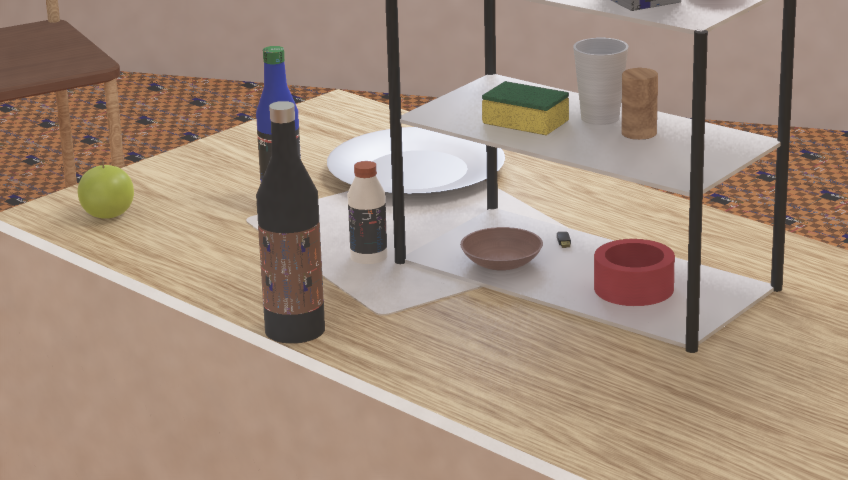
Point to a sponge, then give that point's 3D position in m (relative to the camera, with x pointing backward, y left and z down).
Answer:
[525, 108], at (-2.616, -0.129, -0.167)

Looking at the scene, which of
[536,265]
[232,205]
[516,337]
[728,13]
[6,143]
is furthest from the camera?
[6,143]

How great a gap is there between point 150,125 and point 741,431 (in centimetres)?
337.3

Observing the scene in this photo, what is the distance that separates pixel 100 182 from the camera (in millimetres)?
2898

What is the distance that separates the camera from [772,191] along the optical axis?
495.8 cm

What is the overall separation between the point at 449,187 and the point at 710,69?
2.518 meters

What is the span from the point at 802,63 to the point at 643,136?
278.8 cm

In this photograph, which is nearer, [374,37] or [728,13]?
[728,13]

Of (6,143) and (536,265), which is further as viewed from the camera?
(6,143)

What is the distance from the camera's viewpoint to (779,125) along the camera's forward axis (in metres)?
2.566

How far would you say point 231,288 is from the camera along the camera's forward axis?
106.91 inches

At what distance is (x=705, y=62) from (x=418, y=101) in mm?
3261

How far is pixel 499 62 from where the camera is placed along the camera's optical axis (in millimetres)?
5526

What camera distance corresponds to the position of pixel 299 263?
2.522m

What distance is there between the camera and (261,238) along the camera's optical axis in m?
2.526

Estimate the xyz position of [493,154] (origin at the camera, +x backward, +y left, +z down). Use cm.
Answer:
(-287.9, -9.7, -11.9)

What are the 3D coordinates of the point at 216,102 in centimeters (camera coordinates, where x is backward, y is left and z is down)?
(-563.1, 56.7, -37.6)

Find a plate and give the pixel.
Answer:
(422,160)

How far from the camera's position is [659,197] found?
2.956 meters
